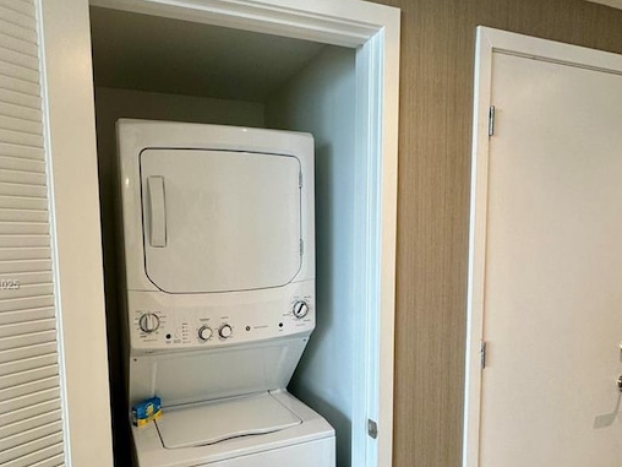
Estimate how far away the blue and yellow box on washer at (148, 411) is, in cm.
144.9
